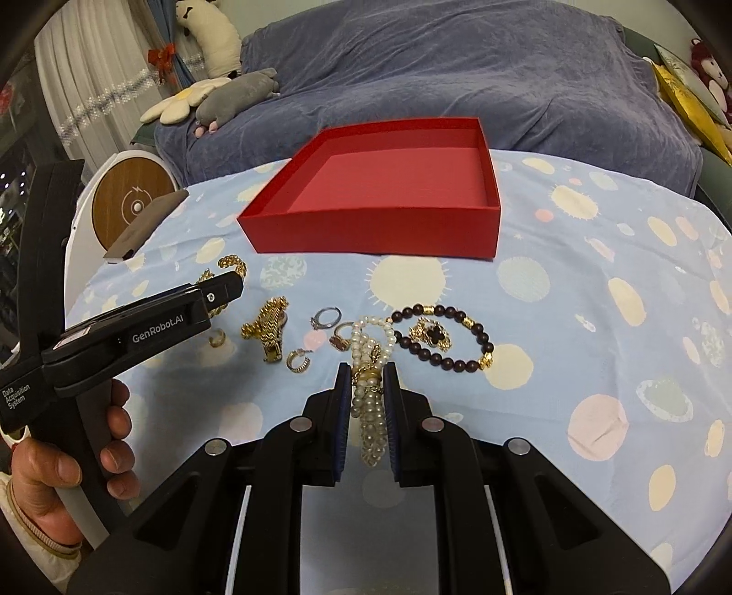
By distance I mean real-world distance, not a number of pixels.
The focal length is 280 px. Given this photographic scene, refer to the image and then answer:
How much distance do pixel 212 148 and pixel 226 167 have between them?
0.112 metres

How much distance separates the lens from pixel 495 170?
12.07 inches

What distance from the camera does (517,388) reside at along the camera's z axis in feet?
0.495

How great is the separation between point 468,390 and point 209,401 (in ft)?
0.623

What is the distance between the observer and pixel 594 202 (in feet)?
0.791

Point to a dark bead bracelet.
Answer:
(484, 338)

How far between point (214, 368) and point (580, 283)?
312 mm

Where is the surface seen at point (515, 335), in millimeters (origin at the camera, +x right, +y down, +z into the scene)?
(103, 26, 174)

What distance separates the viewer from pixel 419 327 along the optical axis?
0.638 ft

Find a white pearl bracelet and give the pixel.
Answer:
(368,430)

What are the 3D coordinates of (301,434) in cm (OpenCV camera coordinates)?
(-1.7, 3.7, 6.8)

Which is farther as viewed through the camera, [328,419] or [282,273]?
[282,273]

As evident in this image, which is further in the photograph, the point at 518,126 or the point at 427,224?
the point at 518,126

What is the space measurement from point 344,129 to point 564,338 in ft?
1.311

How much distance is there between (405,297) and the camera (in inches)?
8.43

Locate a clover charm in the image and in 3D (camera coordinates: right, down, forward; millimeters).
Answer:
[433,334], at (45, 25, 184)

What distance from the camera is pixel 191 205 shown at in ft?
1.452

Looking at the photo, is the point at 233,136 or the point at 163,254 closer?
the point at 163,254

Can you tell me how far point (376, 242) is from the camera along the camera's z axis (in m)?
0.236

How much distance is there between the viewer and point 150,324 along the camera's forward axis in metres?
0.090

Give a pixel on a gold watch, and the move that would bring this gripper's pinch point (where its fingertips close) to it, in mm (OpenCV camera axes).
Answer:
(270, 325), offset (-77, -14, 84)
